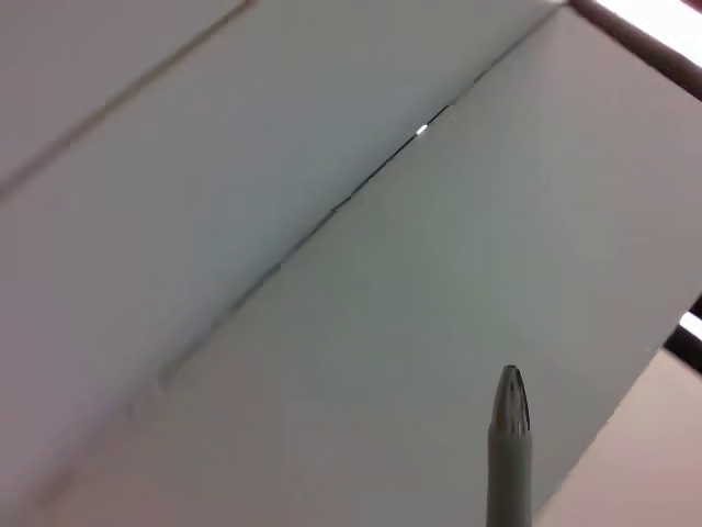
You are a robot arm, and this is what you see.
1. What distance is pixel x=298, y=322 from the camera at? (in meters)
0.778 metres.
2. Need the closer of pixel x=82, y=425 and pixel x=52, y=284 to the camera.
Pixel x=52, y=284.
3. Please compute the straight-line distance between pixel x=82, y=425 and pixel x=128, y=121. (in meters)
0.406 metres.
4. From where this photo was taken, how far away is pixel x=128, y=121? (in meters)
0.429 metres.
